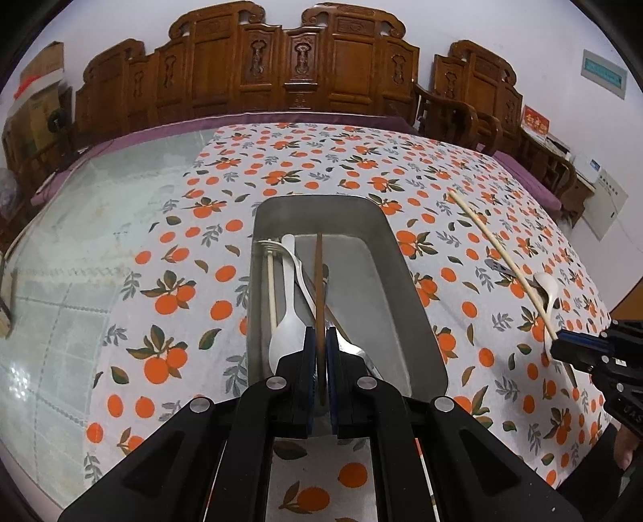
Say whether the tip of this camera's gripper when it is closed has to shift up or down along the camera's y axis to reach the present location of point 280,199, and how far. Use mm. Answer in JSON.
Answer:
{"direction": "up", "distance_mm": 108}

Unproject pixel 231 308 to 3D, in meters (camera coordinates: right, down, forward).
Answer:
(-0.081, 0.032, 0.212)

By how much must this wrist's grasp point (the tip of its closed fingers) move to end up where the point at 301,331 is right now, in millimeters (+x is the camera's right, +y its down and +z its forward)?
(-16, 11, 61)

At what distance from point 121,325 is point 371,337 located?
9.61 inches

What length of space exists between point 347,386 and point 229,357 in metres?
0.136

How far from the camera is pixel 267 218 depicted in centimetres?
23.7

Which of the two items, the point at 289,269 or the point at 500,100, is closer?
the point at 289,269

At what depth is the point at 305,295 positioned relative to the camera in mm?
221

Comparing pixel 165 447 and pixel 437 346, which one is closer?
pixel 165 447

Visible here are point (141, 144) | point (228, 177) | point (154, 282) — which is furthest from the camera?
point (141, 144)

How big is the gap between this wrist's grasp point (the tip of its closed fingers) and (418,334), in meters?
0.087

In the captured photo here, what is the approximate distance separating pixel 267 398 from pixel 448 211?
1.238ft

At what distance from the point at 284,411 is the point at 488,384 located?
21.1 centimetres

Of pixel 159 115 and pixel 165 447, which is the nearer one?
pixel 165 447

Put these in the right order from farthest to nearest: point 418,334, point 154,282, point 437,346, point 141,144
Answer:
1. point 141,144
2. point 154,282
3. point 418,334
4. point 437,346

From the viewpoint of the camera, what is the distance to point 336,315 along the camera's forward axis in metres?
0.216

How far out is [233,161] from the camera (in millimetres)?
392

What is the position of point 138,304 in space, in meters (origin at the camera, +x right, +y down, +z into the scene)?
(-0.187, 0.032, 0.201)

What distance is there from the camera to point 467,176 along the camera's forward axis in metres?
0.456

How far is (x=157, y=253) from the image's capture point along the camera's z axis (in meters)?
0.246

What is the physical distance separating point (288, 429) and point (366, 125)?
43.55 inches

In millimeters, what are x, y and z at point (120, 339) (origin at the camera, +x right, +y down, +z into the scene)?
(-194, 65, 175)

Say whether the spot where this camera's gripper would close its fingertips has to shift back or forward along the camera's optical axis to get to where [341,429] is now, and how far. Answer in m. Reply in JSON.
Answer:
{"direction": "back", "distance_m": 0.065}

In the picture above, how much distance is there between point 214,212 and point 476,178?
541 mm

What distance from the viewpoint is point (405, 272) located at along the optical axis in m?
0.194

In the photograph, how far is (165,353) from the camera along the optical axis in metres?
0.176

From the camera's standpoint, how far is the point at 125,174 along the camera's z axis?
38.2cm
